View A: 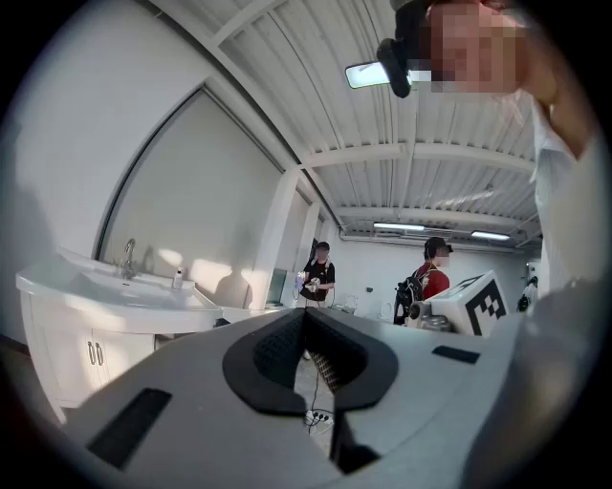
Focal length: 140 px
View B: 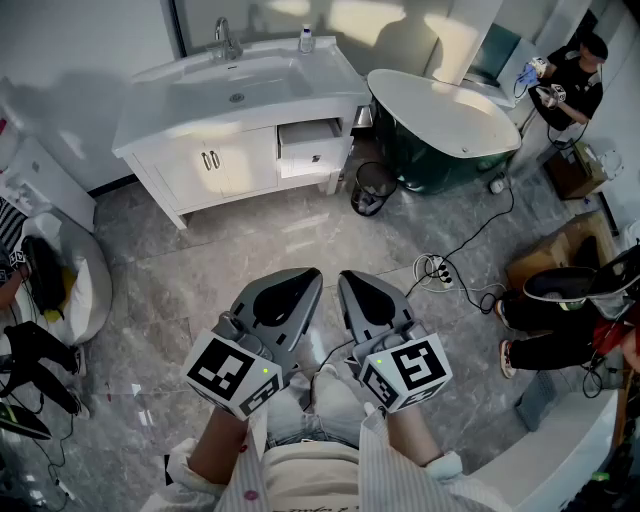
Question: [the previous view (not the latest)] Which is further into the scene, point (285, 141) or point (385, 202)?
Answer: Point (385, 202).

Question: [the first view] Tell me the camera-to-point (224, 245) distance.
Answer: 1.32 m.

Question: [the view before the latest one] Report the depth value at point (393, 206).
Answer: 2.67 m.

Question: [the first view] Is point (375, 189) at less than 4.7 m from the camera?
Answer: Yep.

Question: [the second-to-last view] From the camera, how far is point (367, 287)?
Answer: 3.58 m.

